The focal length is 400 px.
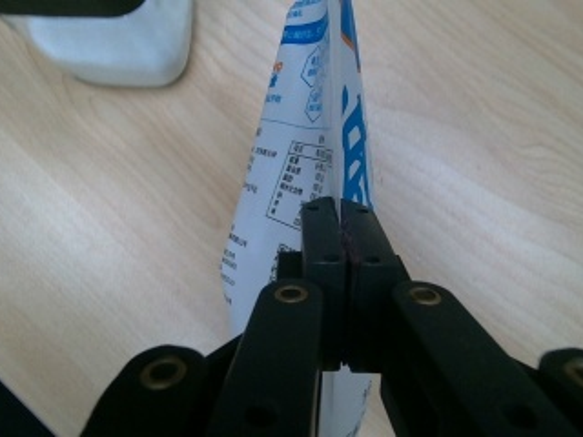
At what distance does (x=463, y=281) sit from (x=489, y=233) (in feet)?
0.100

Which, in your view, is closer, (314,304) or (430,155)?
(314,304)

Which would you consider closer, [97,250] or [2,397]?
[97,250]

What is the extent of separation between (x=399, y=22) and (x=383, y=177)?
9.4cm

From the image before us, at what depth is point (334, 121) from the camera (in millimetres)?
125

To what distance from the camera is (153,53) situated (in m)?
0.200

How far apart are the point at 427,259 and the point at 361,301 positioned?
0.149 meters

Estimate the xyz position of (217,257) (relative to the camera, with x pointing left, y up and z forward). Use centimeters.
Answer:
(3.9, -2.1, 21.5)

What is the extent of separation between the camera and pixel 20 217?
21.7 cm

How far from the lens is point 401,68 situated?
228 millimetres

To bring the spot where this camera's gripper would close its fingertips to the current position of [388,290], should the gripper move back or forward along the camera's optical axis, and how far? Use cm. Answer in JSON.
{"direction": "back", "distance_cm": 3.4}

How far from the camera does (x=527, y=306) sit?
21.2 cm

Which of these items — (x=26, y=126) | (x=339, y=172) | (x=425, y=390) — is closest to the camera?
(x=425, y=390)

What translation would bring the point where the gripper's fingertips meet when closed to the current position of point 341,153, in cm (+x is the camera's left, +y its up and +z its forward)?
(-0.4, 2.7, 1.2)

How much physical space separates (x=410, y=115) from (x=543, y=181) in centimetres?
8.4

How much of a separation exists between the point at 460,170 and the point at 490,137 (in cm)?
2.7

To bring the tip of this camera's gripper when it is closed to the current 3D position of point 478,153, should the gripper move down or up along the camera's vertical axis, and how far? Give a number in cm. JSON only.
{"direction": "up", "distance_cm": 4.3}

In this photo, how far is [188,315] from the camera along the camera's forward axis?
0.693 feet

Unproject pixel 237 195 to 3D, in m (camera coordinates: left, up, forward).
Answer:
(0.029, 0.013, 0.219)

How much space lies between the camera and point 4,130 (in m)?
0.223

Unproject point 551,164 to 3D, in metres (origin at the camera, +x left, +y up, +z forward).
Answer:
(-0.149, 0.031, 0.221)

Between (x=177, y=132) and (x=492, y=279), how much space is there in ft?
0.632

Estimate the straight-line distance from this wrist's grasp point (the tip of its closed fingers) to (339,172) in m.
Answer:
0.024

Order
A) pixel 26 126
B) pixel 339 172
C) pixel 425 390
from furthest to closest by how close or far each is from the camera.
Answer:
pixel 26 126 → pixel 339 172 → pixel 425 390

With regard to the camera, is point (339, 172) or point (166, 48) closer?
point (339, 172)

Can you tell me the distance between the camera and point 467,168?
221mm

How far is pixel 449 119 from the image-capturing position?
0.224 meters
